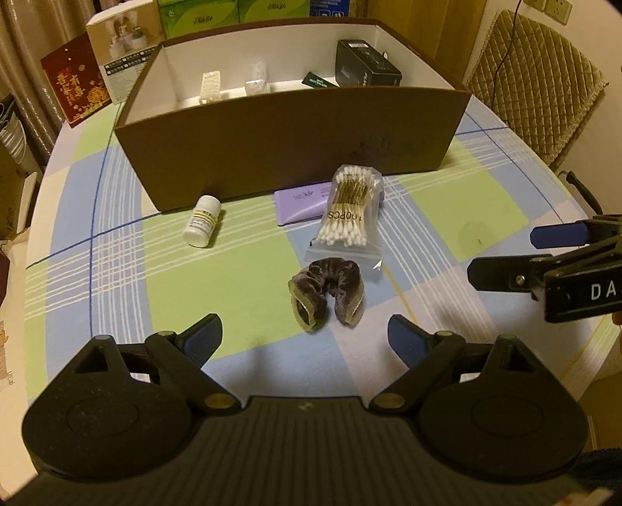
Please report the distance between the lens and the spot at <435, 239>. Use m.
0.278 m

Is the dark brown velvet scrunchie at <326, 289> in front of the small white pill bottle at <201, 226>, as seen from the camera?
Yes

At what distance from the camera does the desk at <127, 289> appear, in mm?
246 mm

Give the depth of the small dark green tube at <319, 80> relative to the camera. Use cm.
40.6 cm

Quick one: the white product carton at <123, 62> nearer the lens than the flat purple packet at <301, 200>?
No

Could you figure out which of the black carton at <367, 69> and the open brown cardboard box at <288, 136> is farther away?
The black carton

